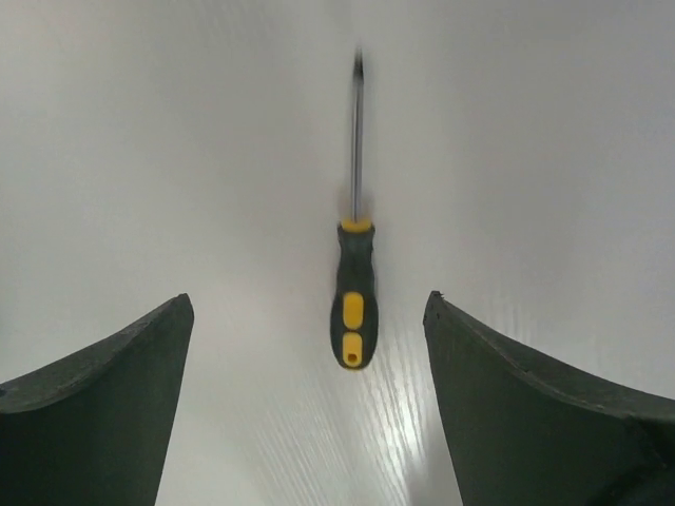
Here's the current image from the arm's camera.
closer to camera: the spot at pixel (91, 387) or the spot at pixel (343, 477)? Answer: the spot at pixel (91, 387)
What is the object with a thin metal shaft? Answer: A screwdriver
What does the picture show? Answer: A screwdriver with a dark and yellow handle lies on a pale surface between two dark gripper fingers.
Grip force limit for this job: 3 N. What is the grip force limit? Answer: 3 N
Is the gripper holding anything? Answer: No, the gripper is open and not holding anything.
